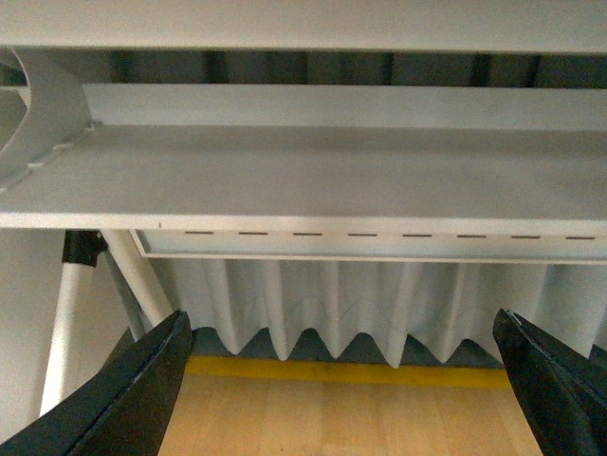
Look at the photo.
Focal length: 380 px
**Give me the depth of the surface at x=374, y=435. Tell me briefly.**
70.4cm or so.

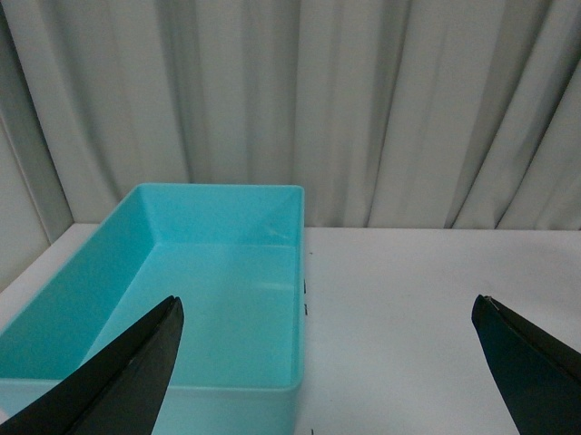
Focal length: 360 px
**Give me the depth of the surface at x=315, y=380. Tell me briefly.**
36.7cm or so.

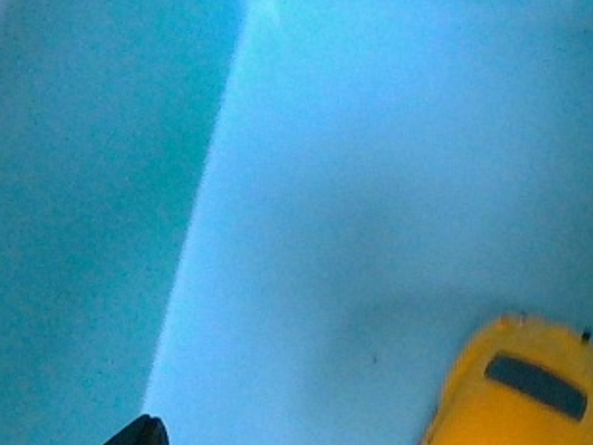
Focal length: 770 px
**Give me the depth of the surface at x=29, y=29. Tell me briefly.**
18.7cm or so.

